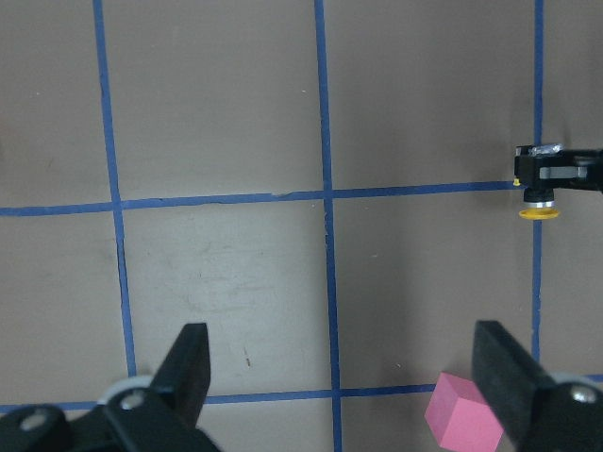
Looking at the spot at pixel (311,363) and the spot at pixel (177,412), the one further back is the spot at pixel (311,363).
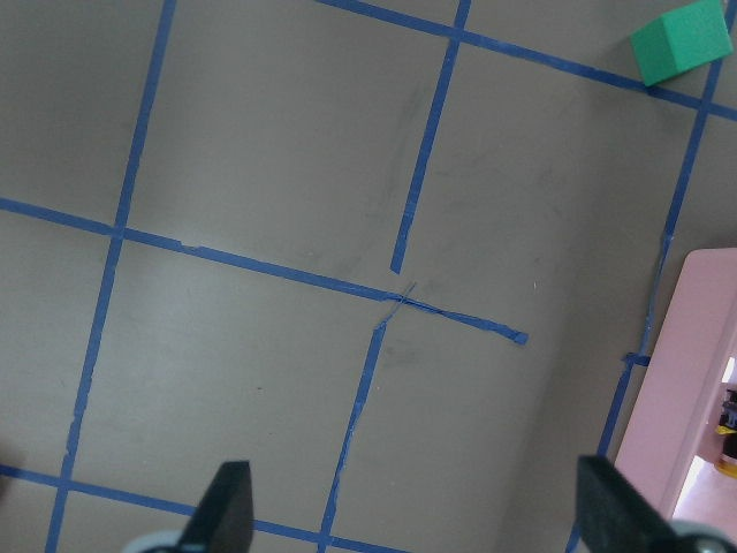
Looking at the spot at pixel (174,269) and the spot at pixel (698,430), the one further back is the spot at pixel (174,269).
